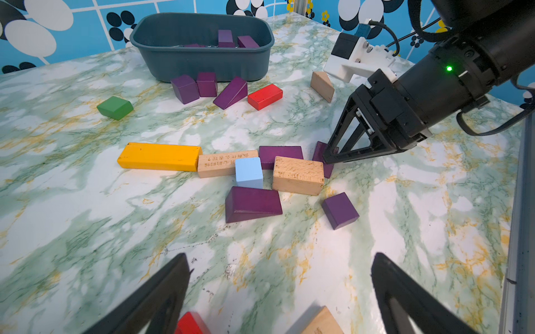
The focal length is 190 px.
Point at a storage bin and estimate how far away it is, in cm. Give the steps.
Pixel: (202, 63)
Edge pixels: (137, 47), (272, 46)
Size in pixels = sqrt((272 - 137)^2 + (47 - 46)^2) = 135 px
Real size: about 21.8 cm
Distance from the camera = focal length * real size / size in pixels = 190 * 21.8 / 135 = 30.7 cm
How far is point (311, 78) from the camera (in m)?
0.383
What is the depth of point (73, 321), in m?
0.149
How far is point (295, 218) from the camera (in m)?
0.217
